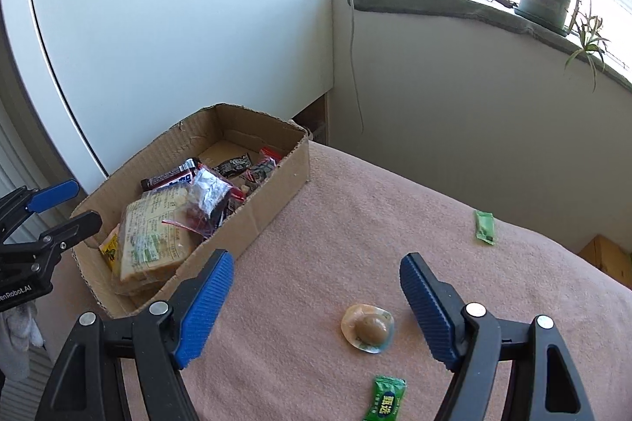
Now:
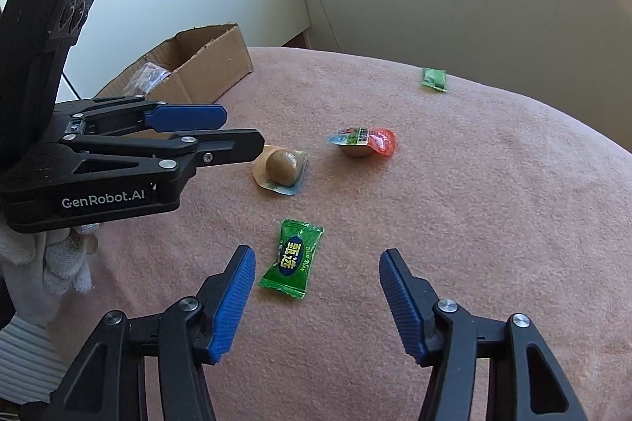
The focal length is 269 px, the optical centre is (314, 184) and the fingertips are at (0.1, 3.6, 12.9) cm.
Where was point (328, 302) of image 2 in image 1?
out of view
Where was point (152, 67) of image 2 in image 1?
[210, 177]
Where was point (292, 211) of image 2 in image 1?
[380, 366]
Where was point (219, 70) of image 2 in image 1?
[284, 187]
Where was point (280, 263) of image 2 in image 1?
[379, 411]
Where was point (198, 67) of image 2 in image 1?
[269, 190]
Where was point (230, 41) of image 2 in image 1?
[299, 155]
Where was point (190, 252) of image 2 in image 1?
[289, 399]
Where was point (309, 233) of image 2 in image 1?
[398, 387]
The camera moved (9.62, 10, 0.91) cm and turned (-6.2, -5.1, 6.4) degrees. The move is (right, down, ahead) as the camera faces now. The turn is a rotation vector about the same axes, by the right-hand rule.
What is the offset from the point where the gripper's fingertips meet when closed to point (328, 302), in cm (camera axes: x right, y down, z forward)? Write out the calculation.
In image 1: out of view, so can't triangulate
Depth ≈ 13.0 cm
Right of the camera ≈ 0.7 cm
Down from the camera ≈ 6.1 cm
From the fingertips = (right, down, depth) − fingertips = (0.7, 6.1, 13.0) − (0.1, 3.6, 12.9) = (0.6, 2.5, 0.1) cm
If I closed now, would that point be between the fingertips? no
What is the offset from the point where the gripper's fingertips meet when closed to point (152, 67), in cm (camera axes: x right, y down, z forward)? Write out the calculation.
In image 1: (210, 177)
Lens distortion: too large to triangulate
Depth ≈ 22.4 cm
Right of the camera ≈ -17.0 cm
Down from the camera ≈ -12.3 cm
From the fingertips = (right, down, depth) − fingertips = (-17.0, -12.3, 22.4) − (0.1, 3.6, 12.9) = (-17.1, -15.9, 9.5) cm
If I closed now, would that point be between the fingertips? no
